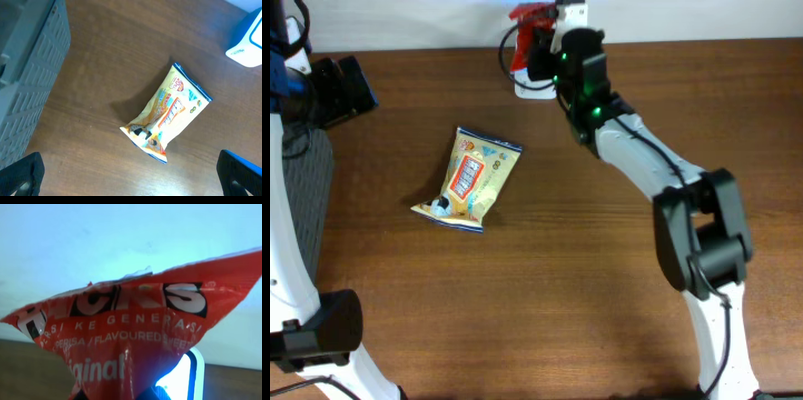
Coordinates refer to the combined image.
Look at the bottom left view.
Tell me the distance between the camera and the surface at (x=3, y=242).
about 9.2 in
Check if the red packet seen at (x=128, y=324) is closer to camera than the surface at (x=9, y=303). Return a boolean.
true
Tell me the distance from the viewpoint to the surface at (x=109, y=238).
about 7.8 in
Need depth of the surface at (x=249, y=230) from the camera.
about 6.6 in
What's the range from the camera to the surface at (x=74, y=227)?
about 7.8 in
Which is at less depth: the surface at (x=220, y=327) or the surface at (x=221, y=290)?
the surface at (x=221, y=290)
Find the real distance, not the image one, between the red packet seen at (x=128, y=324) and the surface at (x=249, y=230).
about 6.4 in
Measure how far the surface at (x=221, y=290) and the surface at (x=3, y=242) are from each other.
about 11.0 in
